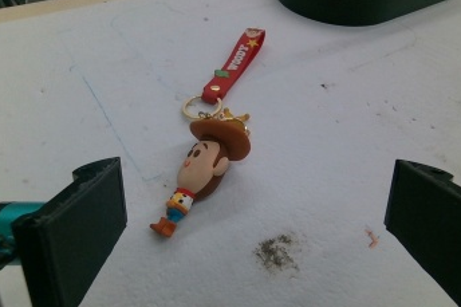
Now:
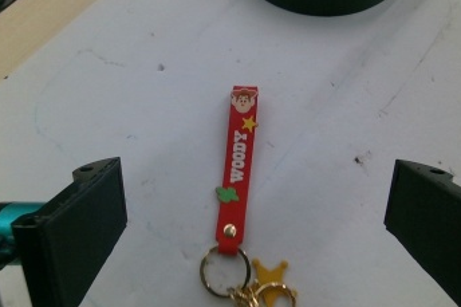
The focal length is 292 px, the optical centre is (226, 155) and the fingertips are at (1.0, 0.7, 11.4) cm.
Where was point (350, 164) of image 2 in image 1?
[317, 86]
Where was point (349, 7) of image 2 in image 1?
[342, 20]
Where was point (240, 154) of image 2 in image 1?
[240, 57]
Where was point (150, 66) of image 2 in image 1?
[199, 17]
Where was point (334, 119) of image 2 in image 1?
[313, 64]
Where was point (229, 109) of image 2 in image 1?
[242, 34]
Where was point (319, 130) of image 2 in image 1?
[301, 66]
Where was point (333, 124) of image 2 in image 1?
[312, 66]
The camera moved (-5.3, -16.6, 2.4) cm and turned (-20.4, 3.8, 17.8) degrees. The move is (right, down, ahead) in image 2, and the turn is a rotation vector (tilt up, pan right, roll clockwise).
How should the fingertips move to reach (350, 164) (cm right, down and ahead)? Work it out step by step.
Match in image 1: (317, 86)
Lens distortion: small
Corrected for the turn = (317, 86) rotated by (20.4, -3.8, -17.8) degrees = (264, -63)
Shift in y = -63 − 164 = -227 px
Pixels from centre = -63 − 155 = -218 px
Depth = (focal length × move down − pixels from centre × move ahead) / shift = (292 × (-16.6) − (-218) × 2.4) / (-227) = (-4847.2 − (-523.2)) / (-227) = -4324 / (-227) = 19.0 cm
Right of the camera = (x − centre x) × depth / focal length = (350 − 226) × 19.0 / 292 = 8.1 cm
Down from the camera = (y − centre y) × depth / focal length = (164 − 155) × 19.0 / 292 = 0.6 cm
Offset = (right, down, depth) − fingertips = (8.1, 0.6, 19.0) − (1.0, 0.7, 11.4) = (7.1, -0.1, 7.6) cm
Between the fingers? no
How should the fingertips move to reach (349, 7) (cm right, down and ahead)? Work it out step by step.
Match in image 1: (342, 20)
Lens distortion: small
Corrected for the turn = (342, 20) rotated by (20.4, -3.8, -17.8) degrees = (274, -171)
Shift in y = -171 − 7 = -178 px
Pixels from centre = -171 − 155 = -326 px
Depth = (focal length × move down − pixels from centre × move ahead) / shift = (292 × (-16.6) − (-326) × 2.4) / (-178) = (-4847.2 − (-782.4)) / (-178) = -4064.8 / (-178) = 22.8 cm
Right of the camera ≈ 9.7 cm
Down from the camera ≈ -11.7 cm
Offset = (right, down, depth) − fingertips = (9.7, -11.7, 22.8) − (1.0, 0.7, 11.4) = (8.7, -12.4, 11.4) cm
Between the fingers? no
